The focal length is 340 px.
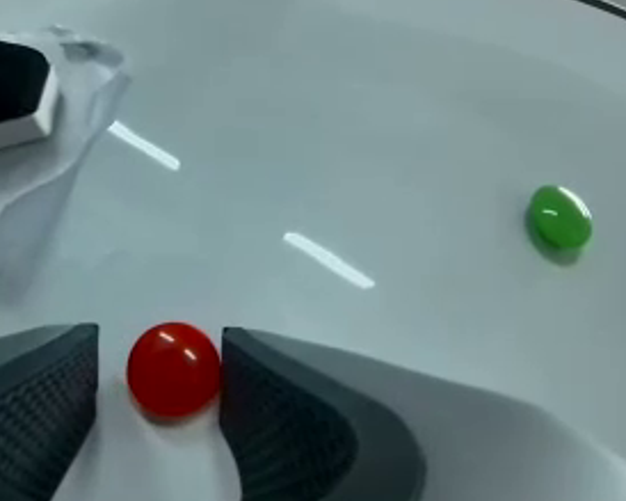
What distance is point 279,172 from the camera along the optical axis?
151 mm

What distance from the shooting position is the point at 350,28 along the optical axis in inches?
8.30

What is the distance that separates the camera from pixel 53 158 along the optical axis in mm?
134

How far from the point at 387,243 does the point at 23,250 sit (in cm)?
15.1

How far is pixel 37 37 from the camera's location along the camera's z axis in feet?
0.578

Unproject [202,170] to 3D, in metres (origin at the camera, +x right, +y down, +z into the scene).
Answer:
(-0.048, -0.035, 0.146)

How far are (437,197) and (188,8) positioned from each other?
0.224 m

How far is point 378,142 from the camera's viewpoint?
0.165 meters

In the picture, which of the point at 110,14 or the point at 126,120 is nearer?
the point at 126,120

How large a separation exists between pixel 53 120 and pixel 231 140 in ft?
0.345

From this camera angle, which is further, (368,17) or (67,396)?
(368,17)

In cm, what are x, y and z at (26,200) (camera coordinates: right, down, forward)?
(-12.9, -1.7, 12.1)

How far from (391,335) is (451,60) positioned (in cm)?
16.9

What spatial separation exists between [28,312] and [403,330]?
0.452ft

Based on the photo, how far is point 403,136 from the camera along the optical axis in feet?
0.554

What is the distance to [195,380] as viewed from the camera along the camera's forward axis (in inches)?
4.46

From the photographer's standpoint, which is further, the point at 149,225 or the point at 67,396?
the point at 149,225

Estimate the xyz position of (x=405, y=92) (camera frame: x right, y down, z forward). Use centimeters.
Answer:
(5.4, -8.0, 18.4)

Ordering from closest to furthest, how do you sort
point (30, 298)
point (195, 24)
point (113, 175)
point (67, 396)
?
point (67, 396)
point (30, 298)
point (113, 175)
point (195, 24)

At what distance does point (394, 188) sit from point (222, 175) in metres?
0.074

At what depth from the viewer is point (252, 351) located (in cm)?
9.9

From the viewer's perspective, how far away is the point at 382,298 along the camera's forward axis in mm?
132

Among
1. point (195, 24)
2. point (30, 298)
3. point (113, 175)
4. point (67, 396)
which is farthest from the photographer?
point (195, 24)
